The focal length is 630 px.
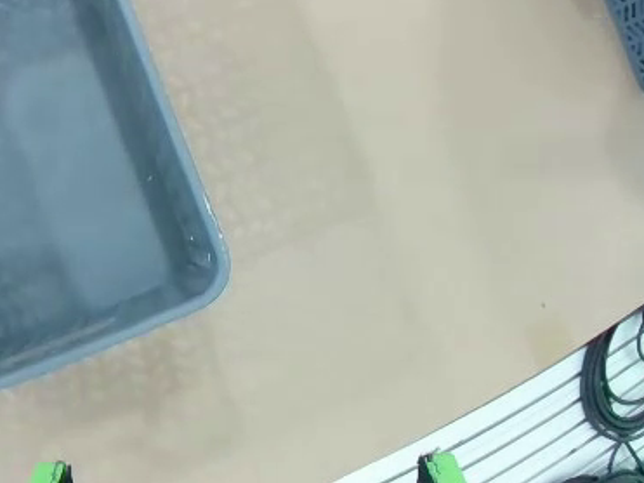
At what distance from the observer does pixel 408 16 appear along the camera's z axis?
0.48 m

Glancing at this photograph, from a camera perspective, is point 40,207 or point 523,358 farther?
point 523,358

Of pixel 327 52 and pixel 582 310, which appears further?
pixel 582 310

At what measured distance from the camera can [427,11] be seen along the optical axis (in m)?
0.49

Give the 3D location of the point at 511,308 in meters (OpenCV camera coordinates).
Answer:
(0.158, 0.054, 0.506)

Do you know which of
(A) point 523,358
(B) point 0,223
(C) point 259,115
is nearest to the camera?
(B) point 0,223

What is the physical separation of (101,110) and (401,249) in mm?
245

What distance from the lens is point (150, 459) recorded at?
1.413ft

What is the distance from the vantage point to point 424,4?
488 mm

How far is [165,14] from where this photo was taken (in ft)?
1.43

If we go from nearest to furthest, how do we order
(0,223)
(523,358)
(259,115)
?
(0,223) < (259,115) < (523,358)

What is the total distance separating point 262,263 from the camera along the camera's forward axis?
45.3 centimetres

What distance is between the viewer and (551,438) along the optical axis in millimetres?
686

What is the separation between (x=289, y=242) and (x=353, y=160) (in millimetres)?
79

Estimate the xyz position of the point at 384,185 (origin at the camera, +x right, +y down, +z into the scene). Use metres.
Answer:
(0.048, -0.043, 0.477)

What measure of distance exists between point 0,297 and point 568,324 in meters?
0.46

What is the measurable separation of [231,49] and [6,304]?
0.813ft

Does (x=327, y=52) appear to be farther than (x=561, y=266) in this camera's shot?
No

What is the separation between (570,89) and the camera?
1.722 feet

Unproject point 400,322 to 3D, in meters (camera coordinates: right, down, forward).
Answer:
(0.061, 0.061, 0.480)

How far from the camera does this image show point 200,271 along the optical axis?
37.2cm

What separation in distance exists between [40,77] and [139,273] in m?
0.16

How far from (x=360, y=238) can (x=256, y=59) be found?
0.15 metres
